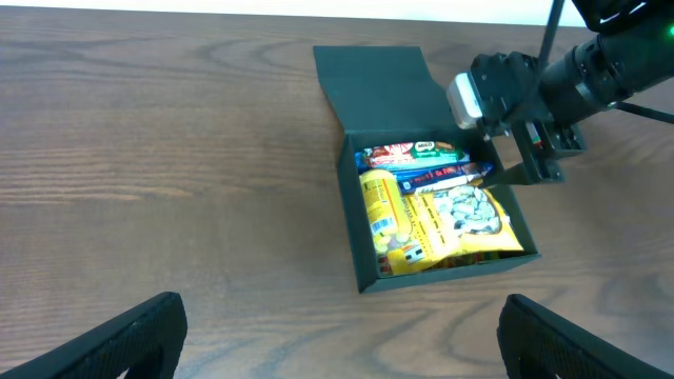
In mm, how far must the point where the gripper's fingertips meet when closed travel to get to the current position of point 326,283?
327

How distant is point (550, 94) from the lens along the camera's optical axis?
0.951 feet

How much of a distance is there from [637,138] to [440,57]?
38.5 cm

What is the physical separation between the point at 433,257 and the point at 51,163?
0.48 m

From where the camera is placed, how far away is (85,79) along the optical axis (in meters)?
0.48

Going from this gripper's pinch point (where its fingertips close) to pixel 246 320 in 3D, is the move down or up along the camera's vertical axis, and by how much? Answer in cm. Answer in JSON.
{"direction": "down", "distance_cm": 11.2}

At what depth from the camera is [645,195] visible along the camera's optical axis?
55.6 cm

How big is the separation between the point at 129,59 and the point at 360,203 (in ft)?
1.39

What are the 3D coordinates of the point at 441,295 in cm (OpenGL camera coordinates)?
(12.8, -13.2, -42.8)

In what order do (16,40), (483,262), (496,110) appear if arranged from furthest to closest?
(16,40)
(483,262)
(496,110)

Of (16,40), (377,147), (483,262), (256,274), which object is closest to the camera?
(483,262)

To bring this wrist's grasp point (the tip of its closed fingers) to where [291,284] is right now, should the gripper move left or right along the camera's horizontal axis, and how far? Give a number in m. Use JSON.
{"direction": "left", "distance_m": 0.056}

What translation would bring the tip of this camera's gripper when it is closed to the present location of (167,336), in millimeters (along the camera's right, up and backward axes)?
(-43, -4, 8)

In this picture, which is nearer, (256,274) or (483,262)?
(483,262)

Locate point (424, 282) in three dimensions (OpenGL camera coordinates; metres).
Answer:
(0.104, -0.113, -0.415)

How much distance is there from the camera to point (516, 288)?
448 millimetres

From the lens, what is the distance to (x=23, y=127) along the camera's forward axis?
1.438 feet

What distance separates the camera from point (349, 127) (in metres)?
0.48

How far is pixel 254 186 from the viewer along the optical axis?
1.486 ft

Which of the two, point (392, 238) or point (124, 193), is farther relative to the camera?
point (124, 193)

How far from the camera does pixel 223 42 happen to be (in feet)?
1.83

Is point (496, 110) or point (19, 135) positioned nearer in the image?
point (496, 110)

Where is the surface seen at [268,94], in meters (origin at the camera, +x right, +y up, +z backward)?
(-0.110, 0.147, -0.525)

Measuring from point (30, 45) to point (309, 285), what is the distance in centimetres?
53.6

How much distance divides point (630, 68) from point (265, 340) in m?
0.41

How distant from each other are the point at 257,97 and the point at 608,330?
0.58 m

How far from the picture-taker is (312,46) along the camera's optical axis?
0.59 metres
